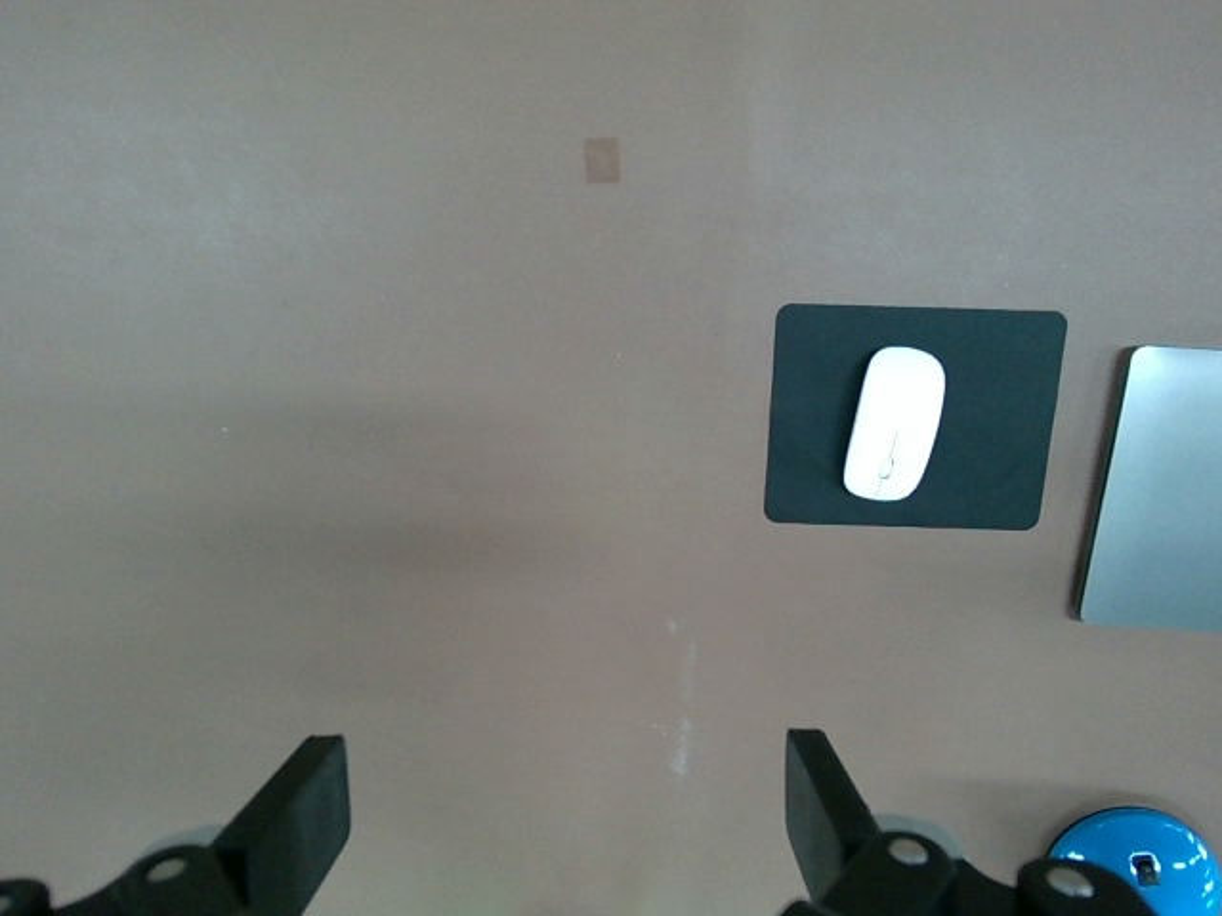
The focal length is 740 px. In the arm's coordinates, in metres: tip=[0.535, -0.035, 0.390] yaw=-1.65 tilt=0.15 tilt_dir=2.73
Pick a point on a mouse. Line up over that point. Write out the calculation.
Mouse: pixel (898, 420)
Going straight down, the gripper lands at: (628, 429)
Error right in the picture ≈ 0.193 m
Error up in the picture ≈ 0.006 m
Picture right, in the arm's axes = (cos(yaw), sin(yaw)) = (cos(-1.65), sin(-1.65)) = (-0.079, -0.997)
Picture up, in the arm's axes = (-sin(yaw), cos(yaw)) = (0.997, -0.079)
Move = error right * picture right + error up * picture up = 0.193 * (-0.079, -0.997) + 0.006 * (0.997, -0.079) = (-0.009, -0.193) m
Goal = tip + move = (0.535, -0.035) + (-0.009, -0.193) = (0.526, -0.228) m
Distance to move = sqrt((-0.009)^2 + (-0.193)^2) = 0.193 m
Lined up already (within 0.02 m)? 0.193 >= 0.02, so no
